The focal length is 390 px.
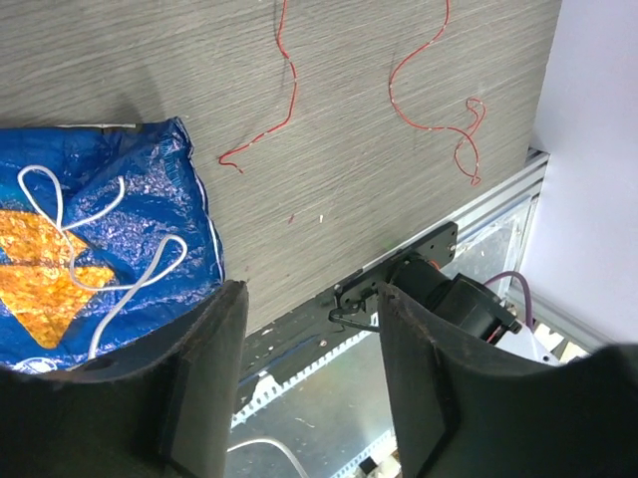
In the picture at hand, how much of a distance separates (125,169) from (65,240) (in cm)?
6.3

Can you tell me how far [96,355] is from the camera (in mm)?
274

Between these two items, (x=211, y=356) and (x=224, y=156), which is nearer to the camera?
(x=211, y=356)

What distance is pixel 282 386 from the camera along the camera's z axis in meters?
0.484

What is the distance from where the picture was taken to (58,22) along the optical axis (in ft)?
0.670

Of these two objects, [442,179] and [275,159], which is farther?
[442,179]

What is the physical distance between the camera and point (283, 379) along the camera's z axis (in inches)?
18.83

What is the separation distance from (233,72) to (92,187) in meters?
0.121

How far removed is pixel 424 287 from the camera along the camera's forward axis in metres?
0.452

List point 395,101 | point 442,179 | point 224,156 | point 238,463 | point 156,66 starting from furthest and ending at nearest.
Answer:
point 238,463 > point 442,179 > point 395,101 > point 224,156 > point 156,66

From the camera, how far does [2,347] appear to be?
235 millimetres

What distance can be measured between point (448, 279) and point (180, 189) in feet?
1.084

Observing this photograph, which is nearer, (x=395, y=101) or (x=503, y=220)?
(x=395, y=101)

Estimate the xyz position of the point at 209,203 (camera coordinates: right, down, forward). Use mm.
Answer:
(-86, -29, 307)

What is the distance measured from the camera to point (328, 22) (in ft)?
0.952

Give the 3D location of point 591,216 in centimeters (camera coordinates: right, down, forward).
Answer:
(41.6, -3.8, 59.2)

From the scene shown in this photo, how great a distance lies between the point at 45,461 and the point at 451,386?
0.199 ft

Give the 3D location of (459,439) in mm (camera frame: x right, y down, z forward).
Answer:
(24, 35, 68)

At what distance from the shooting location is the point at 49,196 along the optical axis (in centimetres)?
21.8

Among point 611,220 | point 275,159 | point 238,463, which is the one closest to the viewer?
point 275,159

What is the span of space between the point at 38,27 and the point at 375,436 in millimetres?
765

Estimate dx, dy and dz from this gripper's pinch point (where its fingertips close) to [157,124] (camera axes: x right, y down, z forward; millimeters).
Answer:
(-92, -86, 77)

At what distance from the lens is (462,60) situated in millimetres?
391

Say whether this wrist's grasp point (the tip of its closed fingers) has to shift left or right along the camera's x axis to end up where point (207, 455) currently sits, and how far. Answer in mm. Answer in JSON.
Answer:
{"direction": "left", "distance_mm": 25}

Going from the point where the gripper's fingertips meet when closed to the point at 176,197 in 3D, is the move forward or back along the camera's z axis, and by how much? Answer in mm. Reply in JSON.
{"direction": "forward", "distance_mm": 95}

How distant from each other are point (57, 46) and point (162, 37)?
56 mm

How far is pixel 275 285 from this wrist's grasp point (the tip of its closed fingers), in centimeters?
24.9
